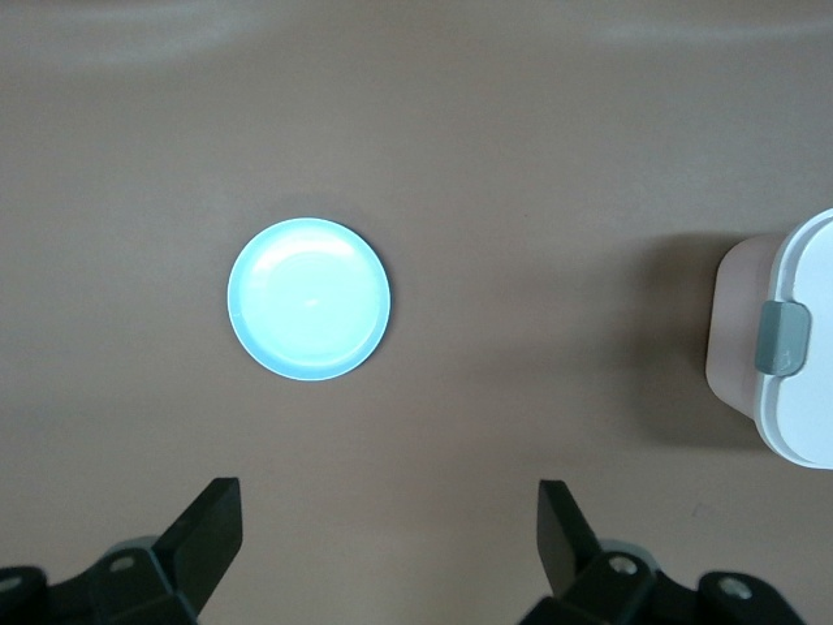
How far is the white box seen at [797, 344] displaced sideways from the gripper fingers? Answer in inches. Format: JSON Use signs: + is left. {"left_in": -13.4}
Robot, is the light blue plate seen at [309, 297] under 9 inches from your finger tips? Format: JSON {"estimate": false}
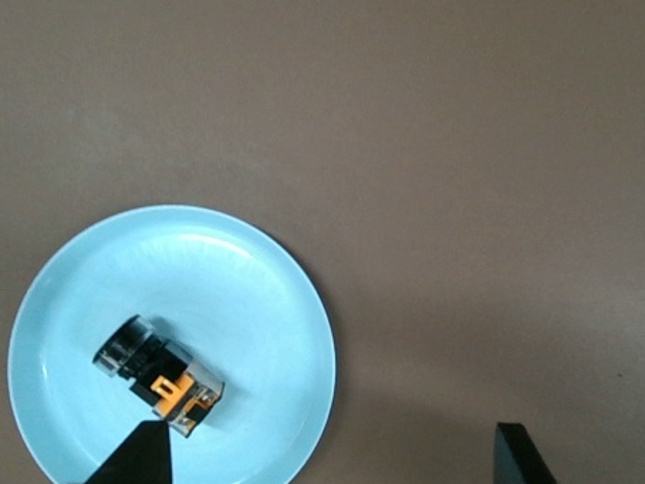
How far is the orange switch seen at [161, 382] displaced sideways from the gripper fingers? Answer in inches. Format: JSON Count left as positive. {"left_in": 3.9}
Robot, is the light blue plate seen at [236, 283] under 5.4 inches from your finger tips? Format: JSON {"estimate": false}
